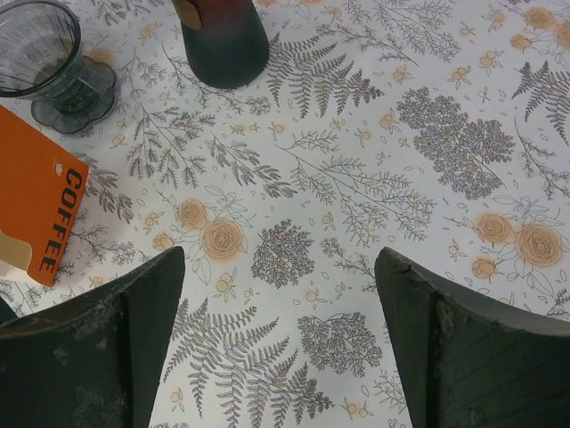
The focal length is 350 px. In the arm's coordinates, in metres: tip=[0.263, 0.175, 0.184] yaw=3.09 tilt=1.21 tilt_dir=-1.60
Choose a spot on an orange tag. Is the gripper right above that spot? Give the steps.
Orange tag: pixel (187, 15)
Where the gripper would land: (291, 295)
Offset right in the picture ≈ -0.083 m
Offset up in the picture ≈ 0.229 m
Picture right, in the arm's axes = (cos(yaw), sin(yaw)) = (cos(3.09), sin(3.09)) = (-0.999, 0.052)
Picture up, in the arm's axes = (-sin(yaw), cos(yaw)) = (-0.052, -0.999)
Move = offset right × picture right + offset up × picture up = -0.083 × (-0.999, 0.052) + 0.229 × (-0.052, -0.999) = (0.071, -0.233) m
Target = tip + move = (0.263, 0.175) + (0.071, -0.233) = (0.334, -0.058) m
Length of the move = √(0.071² + (-0.233)²) = 0.244 m
Lined up (within 0.02 m)? 0.244 ≥ 0.02, so no
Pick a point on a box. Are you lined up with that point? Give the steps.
Box: pixel (42, 178)
Where the gripper would land: (291, 295)
Offset right in the picture ≈ -0.208 m
Offset up in the picture ≈ 0.093 m
Picture right, in the arm's axes = (cos(yaw), sin(yaw)) = (cos(3.09), sin(3.09)) = (-0.999, 0.052)
Picture up, in the arm's axes = (-sin(yaw), cos(yaw)) = (-0.052, -0.999)
Move = offset right × picture right + offset up × picture up = -0.208 × (-0.999, 0.052) + 0.093 × (-0.052, -0.999) = (0.203, -0.104) m
Target = tip + move = (0.263, 0.175) + (0.203, -0.104) = (0.466, 0.071) m
Length of the move = √(0.203² + (-0.104)²) = 0.228 m
Lined up (within 0.02 m)? 0.228 ≥ 0.02, so no
